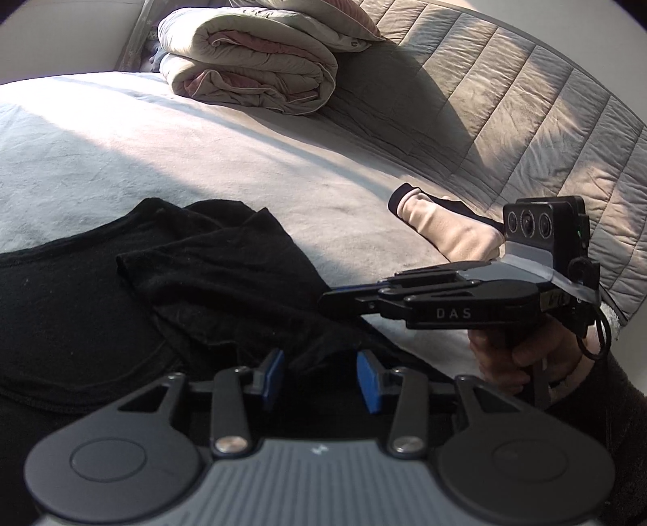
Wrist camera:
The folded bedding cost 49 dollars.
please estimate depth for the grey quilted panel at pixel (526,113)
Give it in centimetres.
Around 60.0 cm
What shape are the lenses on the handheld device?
The lenses are round.
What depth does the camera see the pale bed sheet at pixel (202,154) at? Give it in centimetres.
Around 35.0 cm
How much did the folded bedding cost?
The folded bedding cost 49 dollars.
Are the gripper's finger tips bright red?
No, the gripper's finger tips are blue.
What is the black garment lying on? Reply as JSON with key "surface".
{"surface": "bed"}
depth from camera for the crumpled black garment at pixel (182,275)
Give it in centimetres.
Around 17.3 cm
